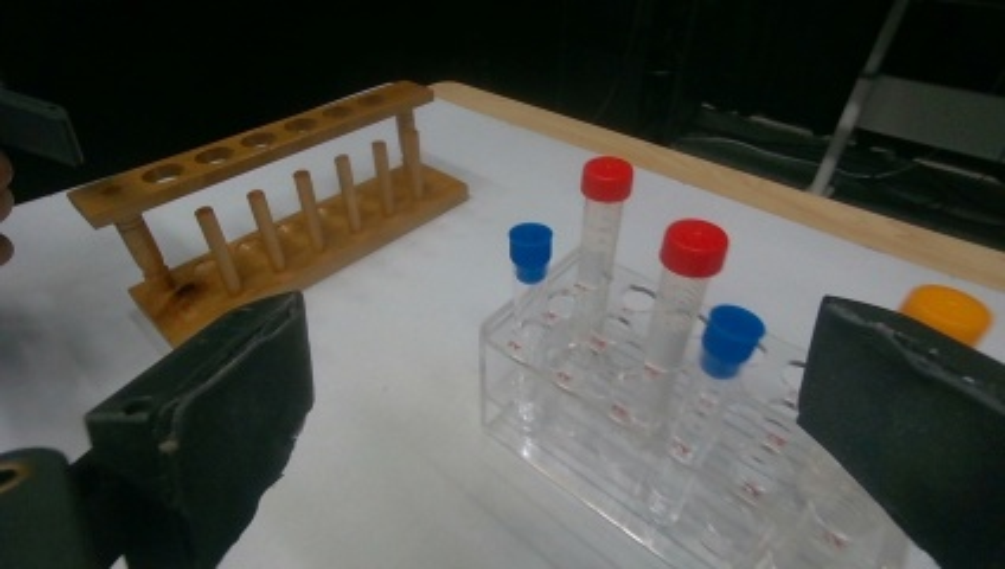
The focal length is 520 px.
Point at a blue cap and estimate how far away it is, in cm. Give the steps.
Location: (529, 233)
Edges: (530, 224), (530, 283)
Apparent span = 283 - 224 = 59 px
Physical span ≈ 2.2 cm
Depth = focal length * physical span / apparent span = 520 * 2.2 / 59 = 19.4 cm
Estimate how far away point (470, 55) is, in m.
1.407
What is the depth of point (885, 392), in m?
0.071
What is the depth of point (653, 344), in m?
0.201
